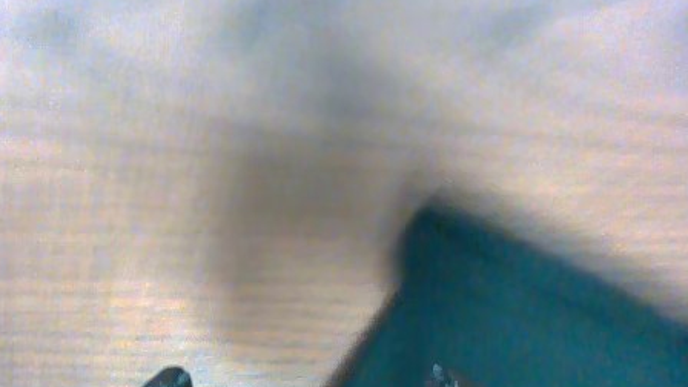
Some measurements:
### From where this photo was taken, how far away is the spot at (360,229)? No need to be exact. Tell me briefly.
Looks like 20 centimetres.

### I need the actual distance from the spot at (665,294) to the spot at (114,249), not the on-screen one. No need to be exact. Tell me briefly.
About 22 centimetres, straight-line.

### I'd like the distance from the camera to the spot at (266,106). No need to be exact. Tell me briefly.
Close to 21 centimetres.

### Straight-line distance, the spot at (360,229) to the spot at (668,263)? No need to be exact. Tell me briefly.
About 12 centimetres apart.

